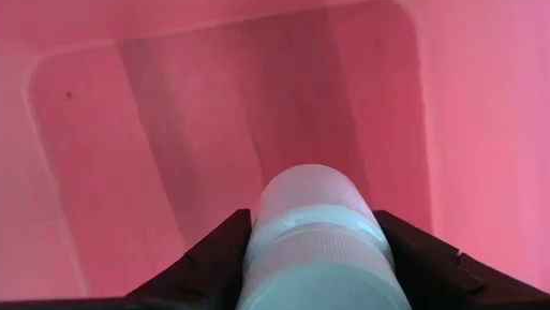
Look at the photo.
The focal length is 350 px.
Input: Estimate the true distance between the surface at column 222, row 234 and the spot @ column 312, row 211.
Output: roughly 2.3 cm
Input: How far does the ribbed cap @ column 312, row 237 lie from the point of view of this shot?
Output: roughly 7.3 cm
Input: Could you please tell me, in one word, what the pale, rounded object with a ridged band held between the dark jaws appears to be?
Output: Bottle
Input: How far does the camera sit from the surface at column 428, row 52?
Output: roughly 14.5 cm
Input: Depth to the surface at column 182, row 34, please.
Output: roughly 14.7 cm
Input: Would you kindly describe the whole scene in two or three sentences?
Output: A pale, whitish object that looks like a bottle with a ridged band is held between dark gripper jaws at the bottom of the view. Behind it is a pink-red surface with a rounded-corner recessed area, crossed by darker shadowy bands.
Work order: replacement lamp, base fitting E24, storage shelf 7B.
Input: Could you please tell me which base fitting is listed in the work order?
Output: Base fitting E24
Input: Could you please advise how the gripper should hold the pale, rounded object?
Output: Grip its sides gently but firmly.
